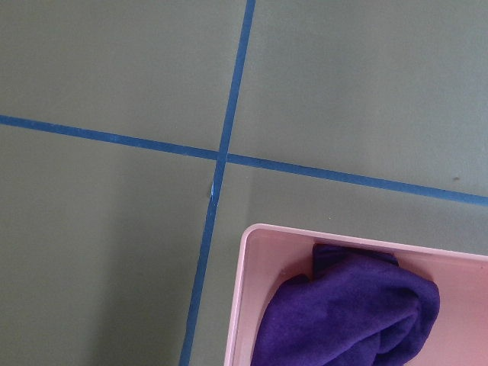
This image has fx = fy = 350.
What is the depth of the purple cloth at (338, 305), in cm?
36.2
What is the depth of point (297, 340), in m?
0.343
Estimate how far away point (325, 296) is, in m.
0.354
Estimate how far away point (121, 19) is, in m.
0.414
